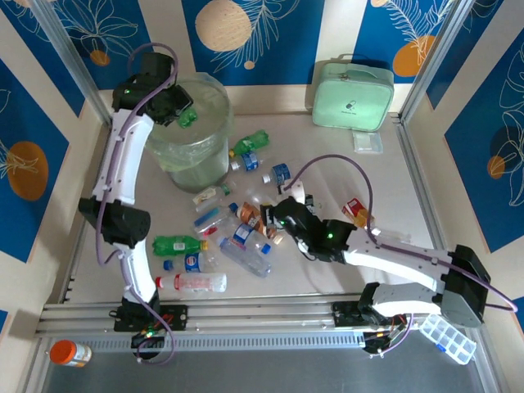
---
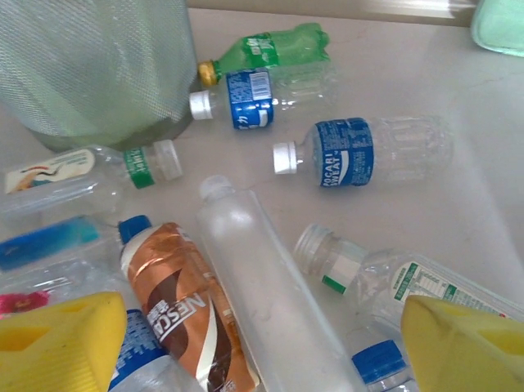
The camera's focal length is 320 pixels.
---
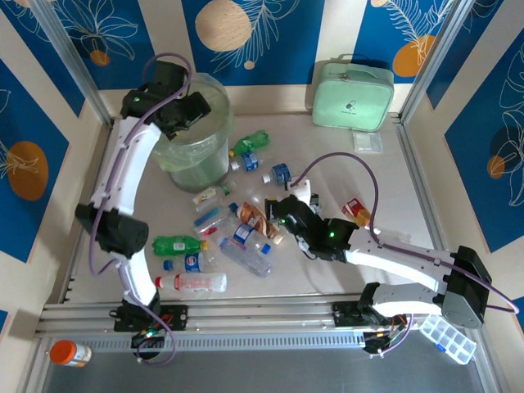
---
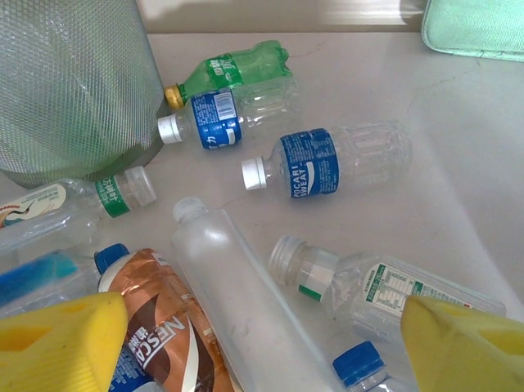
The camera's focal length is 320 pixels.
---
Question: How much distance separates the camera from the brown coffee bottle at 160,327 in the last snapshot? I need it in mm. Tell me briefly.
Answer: It's 222 mm away.

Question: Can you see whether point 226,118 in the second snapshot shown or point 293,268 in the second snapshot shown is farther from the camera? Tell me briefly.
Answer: Point 226,118 in the second snapshot shown.

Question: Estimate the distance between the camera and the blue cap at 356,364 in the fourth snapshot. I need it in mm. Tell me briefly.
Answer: 212 mm from the camera.

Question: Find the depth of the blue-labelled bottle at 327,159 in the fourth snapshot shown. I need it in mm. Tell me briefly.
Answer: I'd say 293 mm.

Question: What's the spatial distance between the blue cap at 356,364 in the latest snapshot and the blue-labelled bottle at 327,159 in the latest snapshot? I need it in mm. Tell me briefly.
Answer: Close to 166 mm.

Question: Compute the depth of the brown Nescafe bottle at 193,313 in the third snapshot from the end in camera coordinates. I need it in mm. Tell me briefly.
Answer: Its depth is about 217 mm.

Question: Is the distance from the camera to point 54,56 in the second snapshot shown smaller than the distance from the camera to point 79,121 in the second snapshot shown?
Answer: Yep.

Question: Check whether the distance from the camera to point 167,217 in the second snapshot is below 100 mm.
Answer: Nope.

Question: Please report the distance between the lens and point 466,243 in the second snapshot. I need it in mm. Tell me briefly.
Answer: Roughly 288 mm.

